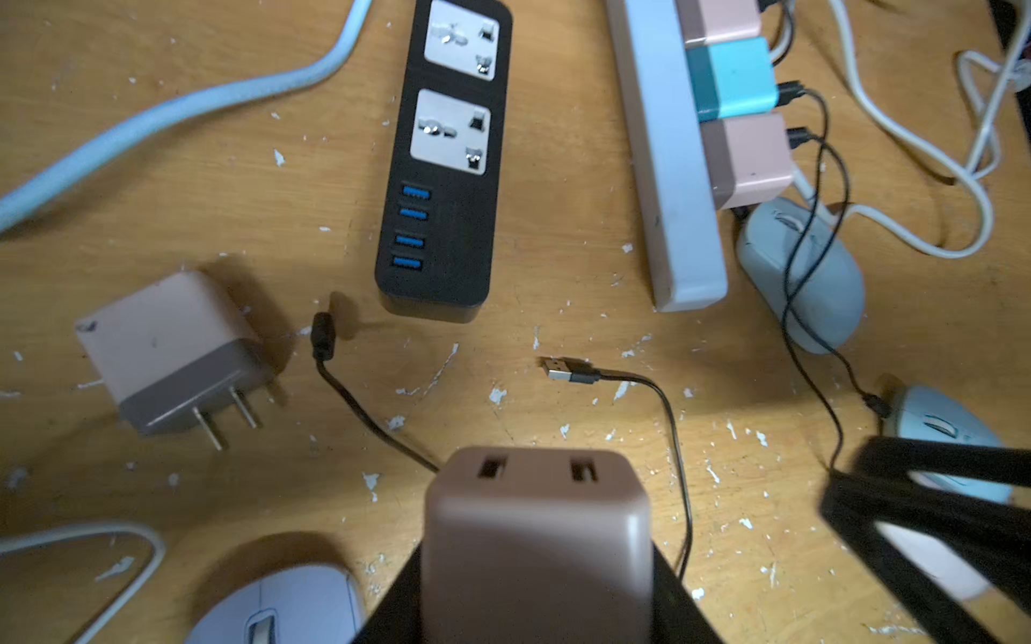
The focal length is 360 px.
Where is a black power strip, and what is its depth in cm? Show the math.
Position in the image: (435, 256)
Edges: (392, 152), (500, 163)
Size in pixels = sqrt((500 - 392)^2 + (163 - 152)^2) = 109 px
Physical size ≈ 4.8 cm
Depth = focal length * physical size / size in pixels = 360 * 4.8 / 109 = 15.9 cm
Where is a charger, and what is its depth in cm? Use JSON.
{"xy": [173, 347], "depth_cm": 12.9}
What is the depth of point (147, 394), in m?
0.124
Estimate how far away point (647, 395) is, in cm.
21.2
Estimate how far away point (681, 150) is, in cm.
18.8
